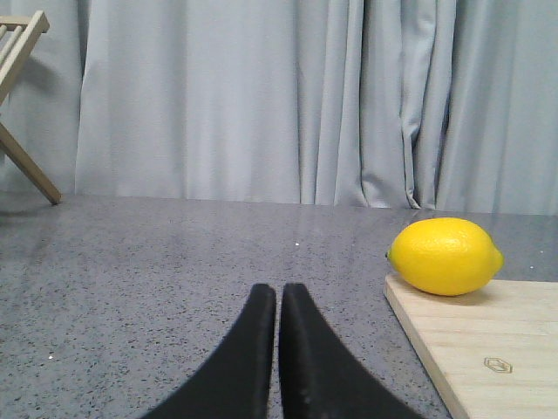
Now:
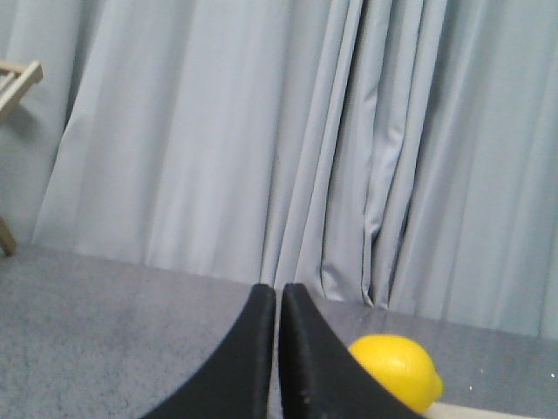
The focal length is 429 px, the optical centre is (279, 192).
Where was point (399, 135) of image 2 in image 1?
[431, 24]
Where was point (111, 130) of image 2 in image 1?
[127, 67]
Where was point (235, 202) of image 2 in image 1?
[264, 124]
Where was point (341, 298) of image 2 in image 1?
[385, 205]
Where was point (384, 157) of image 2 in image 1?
[416, 51]
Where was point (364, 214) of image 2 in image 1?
[400, 116]
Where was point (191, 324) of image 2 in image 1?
[237, 241]
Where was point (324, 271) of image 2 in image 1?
[365, 181]
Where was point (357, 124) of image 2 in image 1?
[381, 16]
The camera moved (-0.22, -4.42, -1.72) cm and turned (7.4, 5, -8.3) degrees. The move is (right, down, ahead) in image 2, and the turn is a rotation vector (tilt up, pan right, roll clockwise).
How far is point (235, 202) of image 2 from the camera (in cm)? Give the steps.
Match in image 1: (264, 124)
Lens distortion: small
Without the rotation = (264, 124) rotated by (-7.4, -5, 8.3) degrees = (233, 175)
Parallax in y = 175 - 202 = -27 px
Pixels from centre = 175 - 192 = -17 px
Depth = (focal length * move down - pixels from centre * move ahead) / parallax = (429 * (-4.42) - (-17) * (-1.72)) / (-27) = (-1896.18 - 29.24) / (-27) = -1925.42 / (-27) = 71.3 cm
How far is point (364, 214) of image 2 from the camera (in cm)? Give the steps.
Match in image 1: (400, 116)
Lens distortion: small
Without the rotation = (400, 116) rotated by (-7.4, -5, 8.3) degrees = (365, 188)
Parallax in y = 188 - 214 = -26 px
Pixels from centre = 188 - 192 = -4 px
Depth = (focal length * move down - pixels from centre * move ahead) / parallax = (429 * (-4.42) - (-4) * (-1.72)) / (-26) = (-1896.18 - 6.88) / (-26) = -1903.06 / (-26) = 73.2 cm
